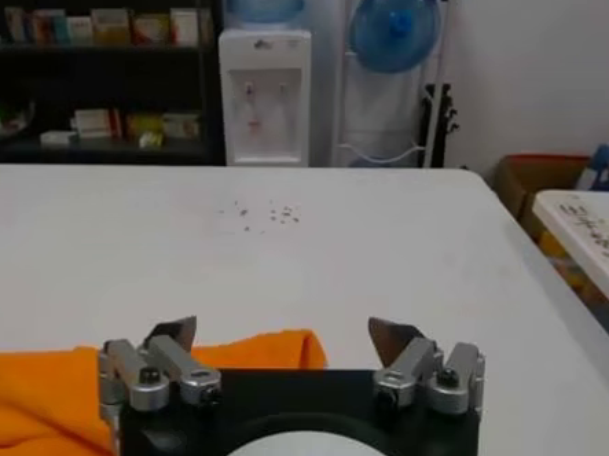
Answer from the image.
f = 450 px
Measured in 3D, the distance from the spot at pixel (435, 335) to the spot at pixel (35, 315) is 14.2 inches.
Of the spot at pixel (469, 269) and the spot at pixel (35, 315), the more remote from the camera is the spot at pixel (469, 269).
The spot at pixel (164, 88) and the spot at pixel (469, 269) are 65.8 inches apart.
